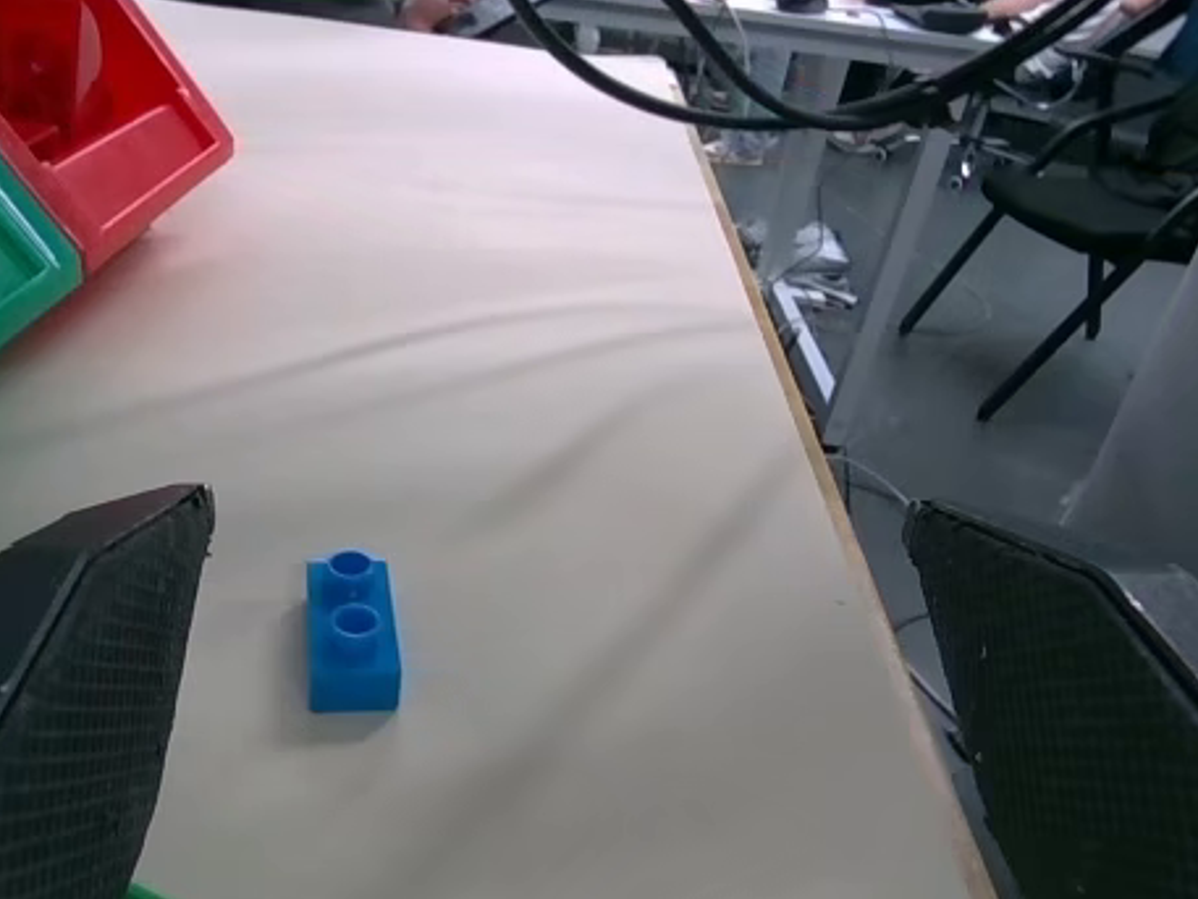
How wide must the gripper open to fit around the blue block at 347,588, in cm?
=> Roughly 1.6 cm.
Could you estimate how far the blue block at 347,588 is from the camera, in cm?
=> Roughly 19.6 cm.
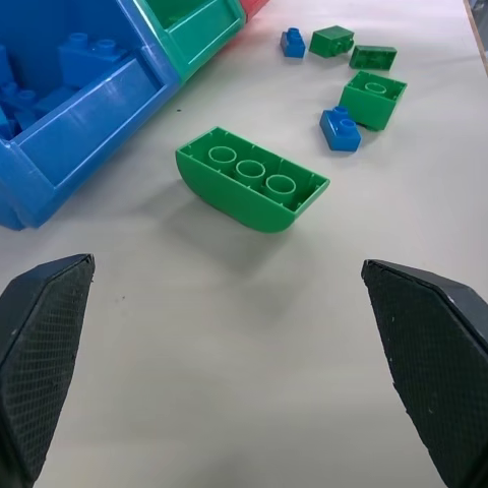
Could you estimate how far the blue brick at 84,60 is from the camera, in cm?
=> Roughly 20.1 cm.
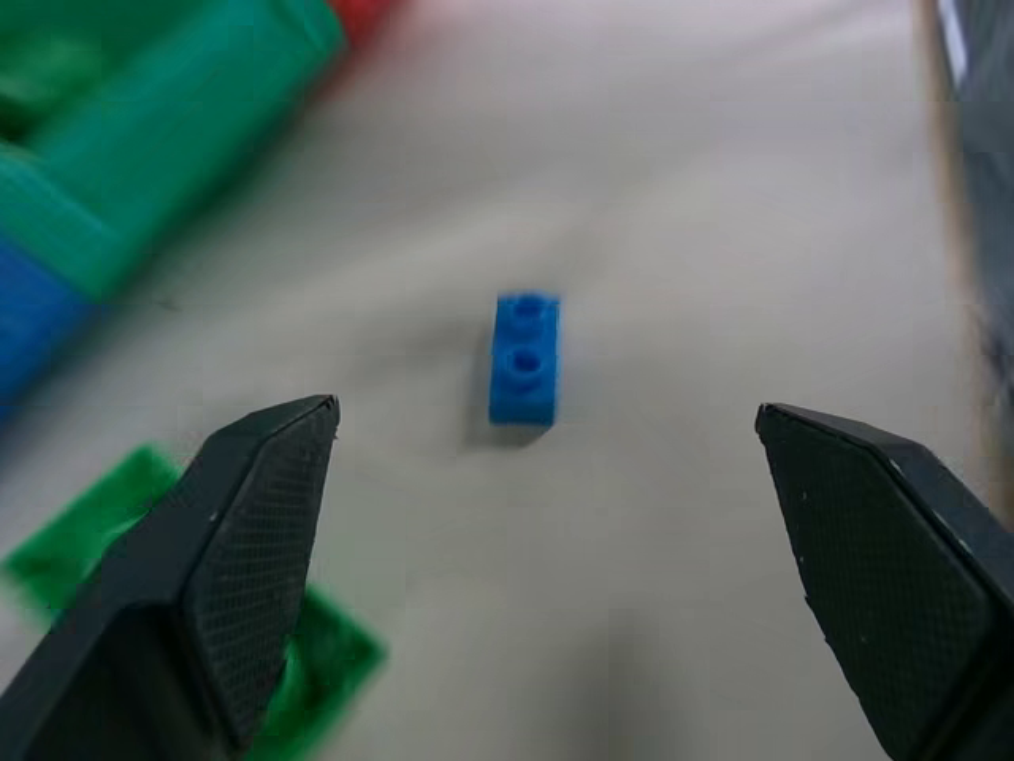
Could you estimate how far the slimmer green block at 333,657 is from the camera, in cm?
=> Roughly 10.6 cm.
